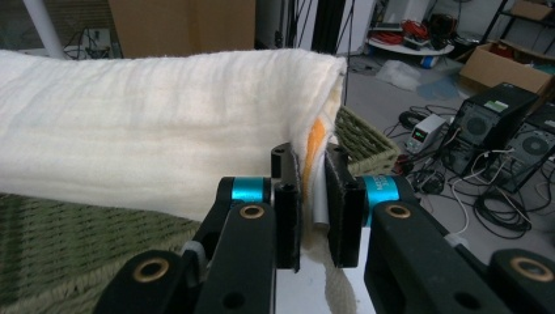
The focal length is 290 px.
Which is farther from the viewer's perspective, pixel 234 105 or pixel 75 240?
pixel 75 240

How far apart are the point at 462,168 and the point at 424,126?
0.875 ft

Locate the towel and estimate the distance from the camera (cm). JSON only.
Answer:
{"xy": [144, 145], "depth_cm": 14.7}

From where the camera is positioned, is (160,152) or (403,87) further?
(403,87)

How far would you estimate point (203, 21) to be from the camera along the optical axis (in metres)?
1.505

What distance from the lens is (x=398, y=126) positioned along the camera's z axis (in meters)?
1.732

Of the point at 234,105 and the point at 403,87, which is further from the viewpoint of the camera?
the point at 403,87

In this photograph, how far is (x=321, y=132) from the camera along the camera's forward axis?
0.330ft

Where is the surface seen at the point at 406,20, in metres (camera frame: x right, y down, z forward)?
(1.121, -1.184, 2.452)

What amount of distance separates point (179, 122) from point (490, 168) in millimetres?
1609

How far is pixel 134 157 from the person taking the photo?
145 mm

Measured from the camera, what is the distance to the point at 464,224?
47.25 inches

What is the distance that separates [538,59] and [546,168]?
0.944 m

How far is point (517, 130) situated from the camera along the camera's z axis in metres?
1.231

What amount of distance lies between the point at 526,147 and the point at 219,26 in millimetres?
1581

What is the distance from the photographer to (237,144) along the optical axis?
140 millimetres

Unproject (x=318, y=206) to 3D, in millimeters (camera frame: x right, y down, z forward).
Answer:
(13, 15, 87)

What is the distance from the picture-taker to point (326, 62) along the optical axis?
11.4 centimetres
